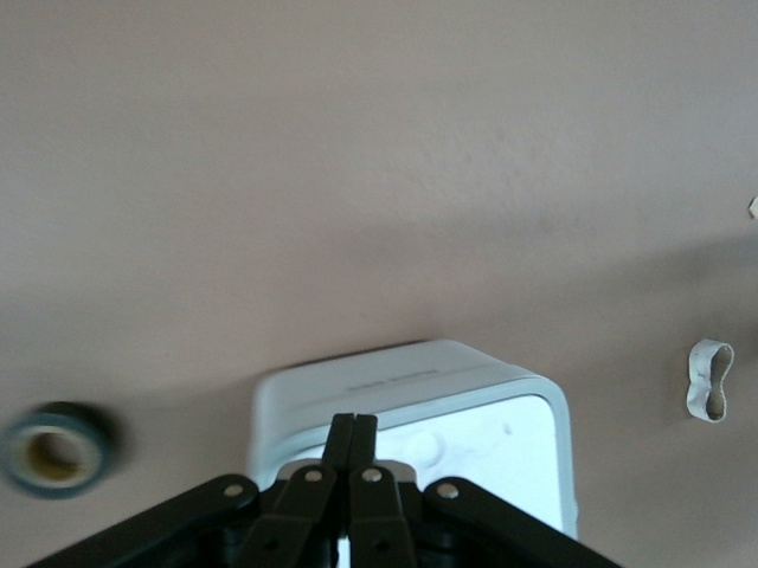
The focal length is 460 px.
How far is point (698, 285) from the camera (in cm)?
38.5
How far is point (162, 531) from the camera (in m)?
0.097
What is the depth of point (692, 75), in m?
0.362
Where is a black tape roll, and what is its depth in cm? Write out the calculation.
Location: (59, 446)
Edge pixels: (57, 402), (57, 497)
Size in the image = 497 - 402 = 95 px
True size ≈ 5.3 cm
Depth = focal length * true size / size in the image = 460 * 5.3 / 95 = 25.7 cm
